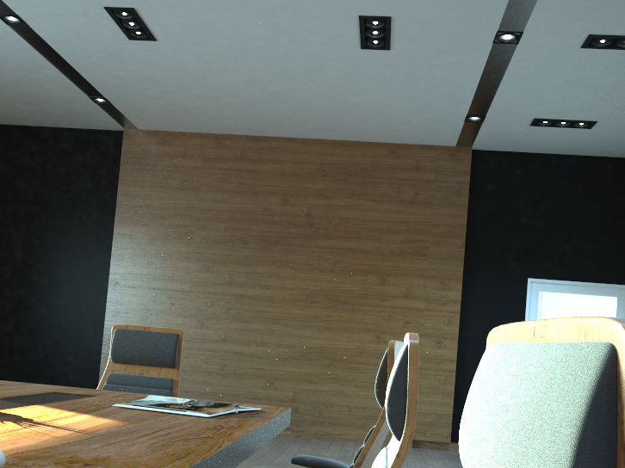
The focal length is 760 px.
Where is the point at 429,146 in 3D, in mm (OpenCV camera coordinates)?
(1436, -1067, 9584)

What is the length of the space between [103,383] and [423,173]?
20.7 ft

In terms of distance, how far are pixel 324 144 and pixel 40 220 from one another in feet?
12.6

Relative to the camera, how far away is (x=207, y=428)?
2334 millimetres

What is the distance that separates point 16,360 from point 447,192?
590 centimetres

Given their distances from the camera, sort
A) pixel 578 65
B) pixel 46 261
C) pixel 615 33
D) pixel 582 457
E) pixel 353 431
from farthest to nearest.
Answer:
pixel 46 261, pixel 353 431, pixel 578 65, pixel 615 33, pixel 582 457

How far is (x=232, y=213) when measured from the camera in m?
9.67

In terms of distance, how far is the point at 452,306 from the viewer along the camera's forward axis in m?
9.25

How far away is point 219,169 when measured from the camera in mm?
9777

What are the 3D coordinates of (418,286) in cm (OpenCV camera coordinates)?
(130, 65, 932)

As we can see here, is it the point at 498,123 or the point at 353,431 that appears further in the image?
the point at 353,431

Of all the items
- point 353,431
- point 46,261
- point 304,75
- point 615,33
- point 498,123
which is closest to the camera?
point 615,33

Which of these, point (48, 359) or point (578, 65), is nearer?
point (578, 65)

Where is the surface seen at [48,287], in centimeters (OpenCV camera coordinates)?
(-344, 70, 983)

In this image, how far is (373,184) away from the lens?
9.57 m

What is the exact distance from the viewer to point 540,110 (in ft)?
26.3

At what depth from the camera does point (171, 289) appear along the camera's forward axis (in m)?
9.58

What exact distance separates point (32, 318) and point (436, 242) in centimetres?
527

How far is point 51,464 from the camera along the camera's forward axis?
1488 mm

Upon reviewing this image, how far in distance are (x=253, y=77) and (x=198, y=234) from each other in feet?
8.57

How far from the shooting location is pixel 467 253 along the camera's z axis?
9433mm

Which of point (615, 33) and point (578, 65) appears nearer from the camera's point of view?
point (615, 33)

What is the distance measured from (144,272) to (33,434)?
7.91m
